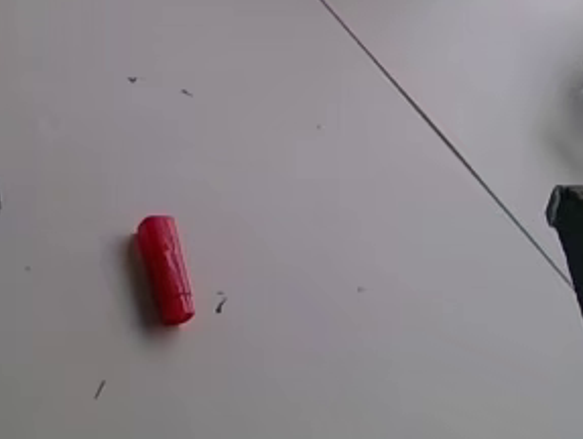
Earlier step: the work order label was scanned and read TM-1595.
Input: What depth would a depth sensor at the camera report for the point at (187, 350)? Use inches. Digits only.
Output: 9.2
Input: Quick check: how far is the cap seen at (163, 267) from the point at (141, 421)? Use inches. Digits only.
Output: 1.7
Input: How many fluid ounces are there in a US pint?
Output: There are 16 US fluid ounces in a US pint.
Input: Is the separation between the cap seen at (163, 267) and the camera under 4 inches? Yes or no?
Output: no
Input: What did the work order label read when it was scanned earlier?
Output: The work order label read TM-1595.
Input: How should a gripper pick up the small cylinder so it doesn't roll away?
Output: Grip gently across its sides, near the middle.
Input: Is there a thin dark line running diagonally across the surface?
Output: Yes, there is.
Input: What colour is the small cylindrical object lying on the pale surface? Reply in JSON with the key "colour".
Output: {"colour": "red"}
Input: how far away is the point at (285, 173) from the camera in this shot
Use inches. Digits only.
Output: 11.8
